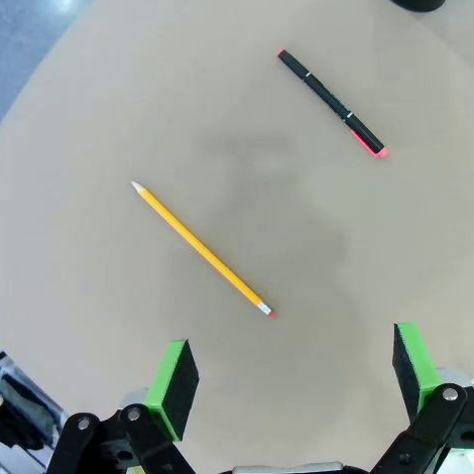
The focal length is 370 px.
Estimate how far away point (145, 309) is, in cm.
34.7
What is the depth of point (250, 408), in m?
0.366
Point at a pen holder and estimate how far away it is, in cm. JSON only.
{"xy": [424, 4], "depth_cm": 29.9}
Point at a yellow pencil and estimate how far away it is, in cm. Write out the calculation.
Position in the image: (148, 197)
Edges: (131, 181), (272, 316)
Size in the image = sqrt((272 - 131)^2 + (316 - 181)^2) = 195 px
True size: about 19.0 cm
Distance from the camera = focal length * true size / size in the image = 370 * 19.0 / 195 = 36.1 cm
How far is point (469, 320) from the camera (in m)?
0.365
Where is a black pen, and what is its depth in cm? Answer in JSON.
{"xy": [361, 131], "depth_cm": 32.5}
